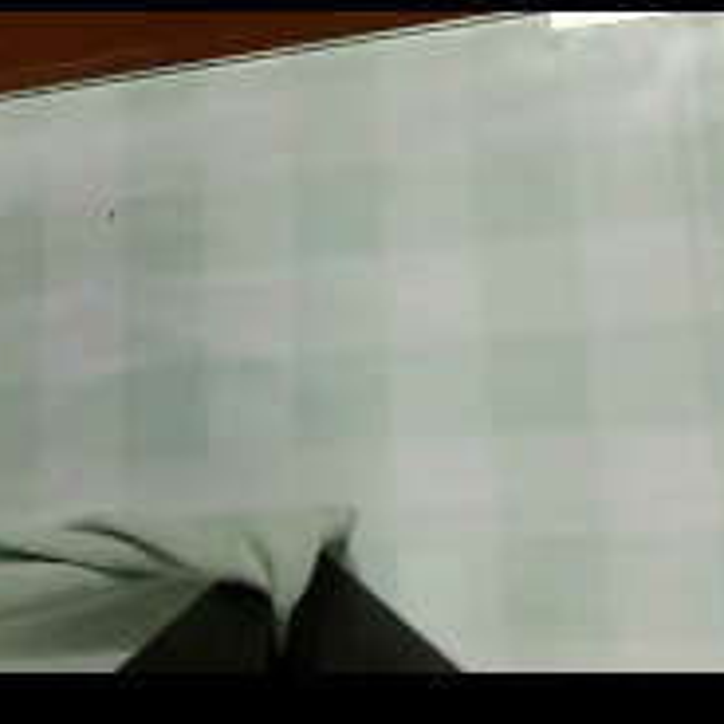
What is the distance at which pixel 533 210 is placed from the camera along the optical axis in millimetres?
390

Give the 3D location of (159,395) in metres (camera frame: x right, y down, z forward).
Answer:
(-0.089, 0.015, 0.393)

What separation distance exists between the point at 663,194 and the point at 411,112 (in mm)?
111

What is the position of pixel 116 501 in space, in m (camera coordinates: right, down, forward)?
(-0.106, 0.061, 0.381)

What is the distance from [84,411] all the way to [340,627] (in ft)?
0.91

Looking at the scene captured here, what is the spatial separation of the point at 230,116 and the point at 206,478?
0.551 feet

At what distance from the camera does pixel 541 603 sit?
349 millimetres

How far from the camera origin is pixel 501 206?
0.39 metres

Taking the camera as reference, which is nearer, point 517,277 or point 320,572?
point 320,572

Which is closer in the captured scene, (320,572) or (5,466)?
(320,572)

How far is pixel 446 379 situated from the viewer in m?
0.38

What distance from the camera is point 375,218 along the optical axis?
398 mm

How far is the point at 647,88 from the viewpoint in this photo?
15.61 inches

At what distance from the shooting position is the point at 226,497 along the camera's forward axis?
377 millimetres

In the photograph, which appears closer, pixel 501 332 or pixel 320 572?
pixel 320 572

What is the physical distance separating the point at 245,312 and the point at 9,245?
12.3cm

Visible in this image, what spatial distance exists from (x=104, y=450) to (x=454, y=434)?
5.98 inches

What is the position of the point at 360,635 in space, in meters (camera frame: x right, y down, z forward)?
(0.000, 0.044, 0.143)

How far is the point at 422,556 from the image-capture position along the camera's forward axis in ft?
1.18

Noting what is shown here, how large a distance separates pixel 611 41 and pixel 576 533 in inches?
8.25

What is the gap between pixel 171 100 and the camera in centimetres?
42.3
